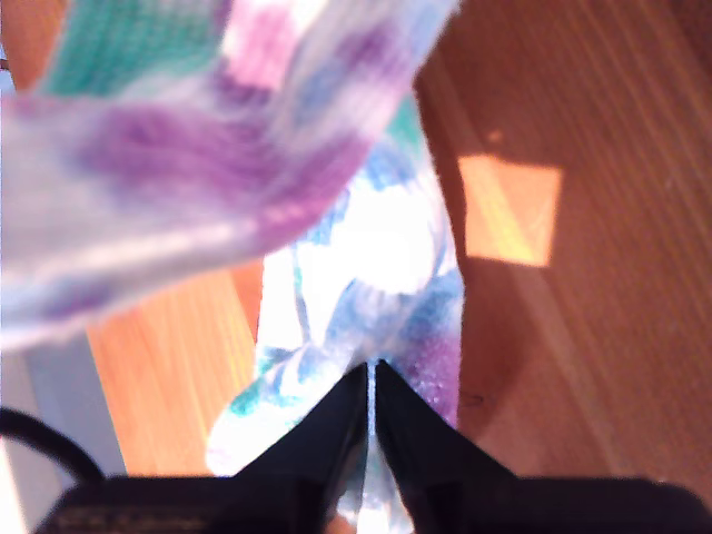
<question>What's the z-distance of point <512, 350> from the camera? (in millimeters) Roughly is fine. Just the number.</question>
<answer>127</answer>
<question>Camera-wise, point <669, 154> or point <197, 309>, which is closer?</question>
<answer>point <669, 154></answer>
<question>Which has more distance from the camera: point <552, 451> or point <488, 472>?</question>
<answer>point <552, 451></answer>
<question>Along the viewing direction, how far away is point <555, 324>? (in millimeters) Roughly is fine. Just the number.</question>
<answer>122</answer>
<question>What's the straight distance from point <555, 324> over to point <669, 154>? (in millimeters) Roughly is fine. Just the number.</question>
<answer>45</answer>
